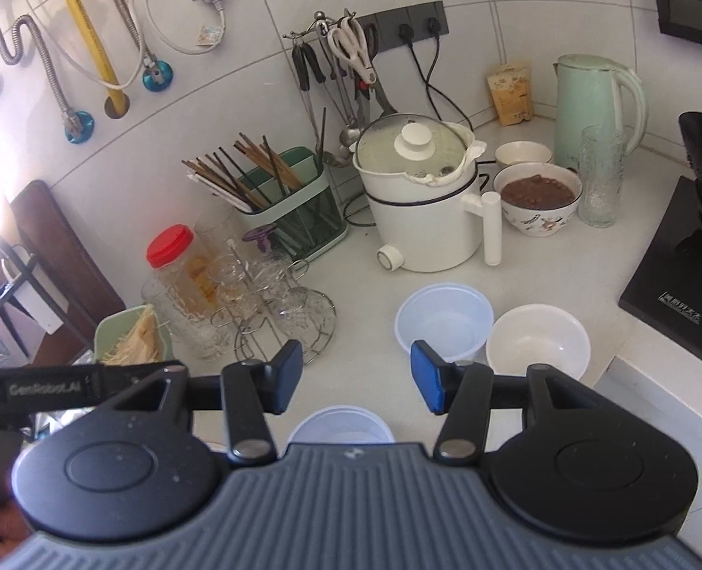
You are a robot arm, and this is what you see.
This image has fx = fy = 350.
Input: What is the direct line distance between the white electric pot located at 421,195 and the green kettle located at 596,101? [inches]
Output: about 15.8 in
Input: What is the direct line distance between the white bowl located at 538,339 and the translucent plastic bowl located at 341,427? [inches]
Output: about 10.0 in
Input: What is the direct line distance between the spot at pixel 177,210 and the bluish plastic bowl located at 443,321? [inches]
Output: about 18.9 in
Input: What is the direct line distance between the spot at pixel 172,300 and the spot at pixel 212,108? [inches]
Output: about 13.0 in
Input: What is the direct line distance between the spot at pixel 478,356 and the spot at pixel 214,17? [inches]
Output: about 25.6 in
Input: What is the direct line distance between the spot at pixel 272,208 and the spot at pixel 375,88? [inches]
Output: about 10.6 in
